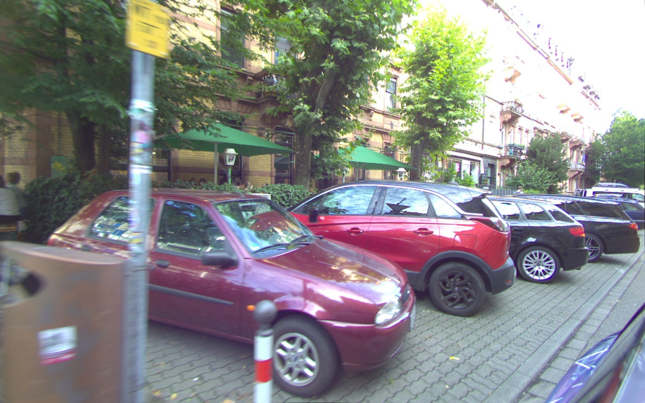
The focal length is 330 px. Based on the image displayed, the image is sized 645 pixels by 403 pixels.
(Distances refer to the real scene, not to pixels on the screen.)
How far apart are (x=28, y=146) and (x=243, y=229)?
316 inches

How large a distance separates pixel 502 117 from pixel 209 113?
94.3 ft

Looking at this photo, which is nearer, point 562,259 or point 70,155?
point 562,259

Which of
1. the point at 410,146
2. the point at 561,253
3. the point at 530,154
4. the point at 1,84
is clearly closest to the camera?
the point at 1,84

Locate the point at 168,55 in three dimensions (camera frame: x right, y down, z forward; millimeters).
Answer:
(-631, -577, 1403)

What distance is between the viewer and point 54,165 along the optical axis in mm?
8625

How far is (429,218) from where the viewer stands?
4.21 metres

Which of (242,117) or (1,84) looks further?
(242,117)

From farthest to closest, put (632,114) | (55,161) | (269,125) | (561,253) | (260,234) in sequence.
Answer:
(632,114), (269,125), (55,161), (561,253), (260,234)

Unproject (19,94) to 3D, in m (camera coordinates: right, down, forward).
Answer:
(-4.14, -1.37, 4.62)

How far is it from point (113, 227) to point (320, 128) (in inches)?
294

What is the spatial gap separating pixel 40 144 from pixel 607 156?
6359cm

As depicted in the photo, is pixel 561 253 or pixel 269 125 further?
pixel 269 125

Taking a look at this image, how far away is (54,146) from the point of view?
873 cm

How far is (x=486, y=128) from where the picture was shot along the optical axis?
2622 cm

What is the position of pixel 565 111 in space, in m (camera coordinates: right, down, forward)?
(30.79, -10.33, 41.57)

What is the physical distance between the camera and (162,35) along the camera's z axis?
4.00ft

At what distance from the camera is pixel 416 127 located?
1461cm

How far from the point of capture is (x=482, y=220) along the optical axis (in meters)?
4.02

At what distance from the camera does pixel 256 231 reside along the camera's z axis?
4146 millimetres

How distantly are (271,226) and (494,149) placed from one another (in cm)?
2842

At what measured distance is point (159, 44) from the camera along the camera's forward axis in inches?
54.3

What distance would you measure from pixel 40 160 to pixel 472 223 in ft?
33.3
